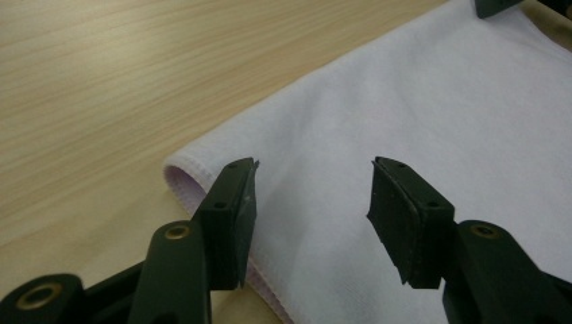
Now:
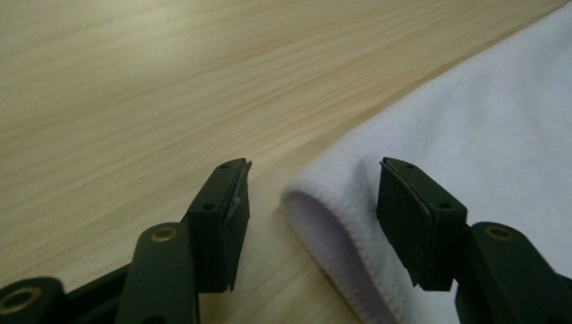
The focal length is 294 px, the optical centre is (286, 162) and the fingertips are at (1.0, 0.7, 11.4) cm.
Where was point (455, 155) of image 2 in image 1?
[330, 131]
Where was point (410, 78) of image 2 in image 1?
[302, 72]
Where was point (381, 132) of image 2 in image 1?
[262, 114]
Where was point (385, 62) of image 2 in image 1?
[280, 60]
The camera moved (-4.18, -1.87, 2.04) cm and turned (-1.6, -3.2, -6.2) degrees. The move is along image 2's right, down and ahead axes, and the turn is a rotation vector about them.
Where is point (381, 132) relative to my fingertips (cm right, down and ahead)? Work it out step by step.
Match in image 1: (262, 114)
Lens distortion: small
Without the rotation = (262, 114) rotated by (1.6, 3.2, 6.2) degrees = (284, 104)
Shift in x = 284 − 381 = -97 px
Pixels from centre = 284 − 286 = -2 px
Depth = (focal length × move right − pixels from centre × move ahead) ÷ shift = (294 × (-4.18) − (-2) × 2.04) ÷ (-97) = (-1228.92 − (-4.08)) ÷ (-97) = -1224.84 ÷ (-97) = 12.6 cm
Right of the camera = (x − centre x) × depth ÷ focal length = (381 − 286) × 12.6 ÷ 294 = 4.1 cm
Down from the camera = (y − centre y) × depth ÷ focal length = (132 − 162) × 12.6 ÷ 294 = -1.3 cm
Offset = (right, down, depth) − fingertips = (4.1, -1.3, 12.6) − (1.0, 0.7, 11.4) = (3.1, -2.0, 1.2) cm
Between the fingers? no
